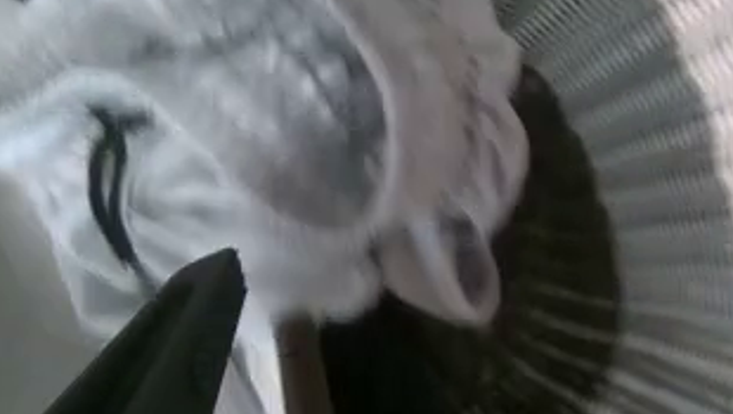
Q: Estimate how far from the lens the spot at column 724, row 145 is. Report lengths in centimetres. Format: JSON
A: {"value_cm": 41.8}
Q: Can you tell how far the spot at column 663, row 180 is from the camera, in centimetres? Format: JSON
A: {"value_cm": 47.9}
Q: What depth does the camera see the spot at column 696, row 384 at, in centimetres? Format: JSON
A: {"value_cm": 48.9}
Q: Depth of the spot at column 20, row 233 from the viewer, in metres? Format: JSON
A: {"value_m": 0.633}
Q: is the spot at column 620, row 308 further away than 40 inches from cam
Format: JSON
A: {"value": false}
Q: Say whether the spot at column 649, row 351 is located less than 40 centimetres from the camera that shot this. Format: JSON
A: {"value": false}
